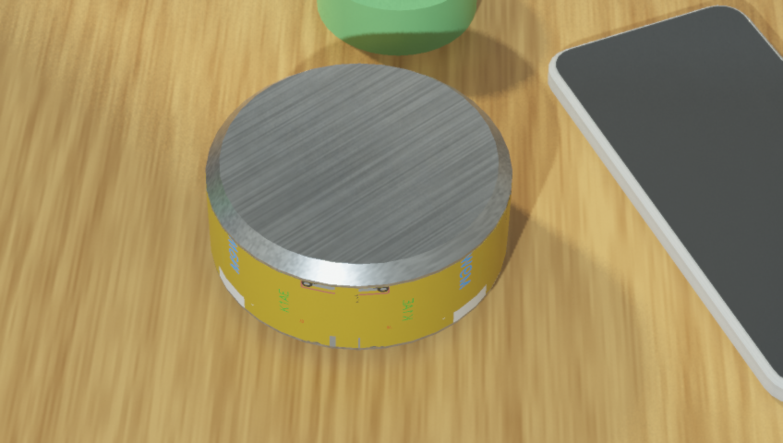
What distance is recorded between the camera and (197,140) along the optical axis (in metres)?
0.586

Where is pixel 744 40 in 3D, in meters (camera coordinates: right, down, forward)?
(0.111, -0.057, 0.608)

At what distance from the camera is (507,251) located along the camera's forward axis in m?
0.558

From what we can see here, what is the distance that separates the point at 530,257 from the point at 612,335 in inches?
1.40

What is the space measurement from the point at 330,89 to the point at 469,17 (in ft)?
0.279

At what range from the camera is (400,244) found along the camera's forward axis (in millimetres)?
513

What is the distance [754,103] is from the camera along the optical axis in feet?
1.932

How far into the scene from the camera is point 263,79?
605 millimetres

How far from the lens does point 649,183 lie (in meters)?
0.566

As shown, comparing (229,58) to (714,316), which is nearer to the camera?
(714,316)

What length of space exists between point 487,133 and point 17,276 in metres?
0.139

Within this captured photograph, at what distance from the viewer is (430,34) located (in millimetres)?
609

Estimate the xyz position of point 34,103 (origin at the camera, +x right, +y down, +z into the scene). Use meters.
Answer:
(-0.110, -0.036, 0.596)

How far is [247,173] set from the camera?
52.9 centimetres

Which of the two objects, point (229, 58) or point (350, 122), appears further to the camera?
point (229, 58)

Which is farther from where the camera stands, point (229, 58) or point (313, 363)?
point (229, 58)

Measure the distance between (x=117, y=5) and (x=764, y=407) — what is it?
247mm

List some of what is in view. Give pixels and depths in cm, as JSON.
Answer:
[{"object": "can", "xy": [358, 206], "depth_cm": 52.1}]
